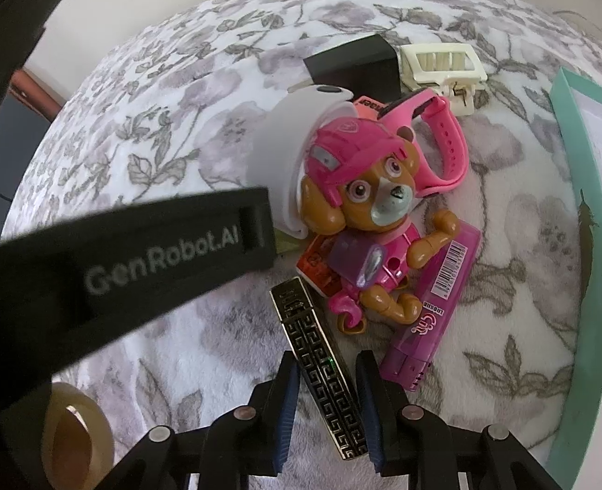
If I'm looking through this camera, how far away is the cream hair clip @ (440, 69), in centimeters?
14.0
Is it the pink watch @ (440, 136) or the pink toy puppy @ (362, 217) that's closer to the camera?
pink toy puppy
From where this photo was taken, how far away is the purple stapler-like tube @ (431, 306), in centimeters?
10.8
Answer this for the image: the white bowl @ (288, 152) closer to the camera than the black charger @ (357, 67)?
Yes
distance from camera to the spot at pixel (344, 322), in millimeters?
113
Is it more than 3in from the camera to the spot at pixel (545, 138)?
Yes
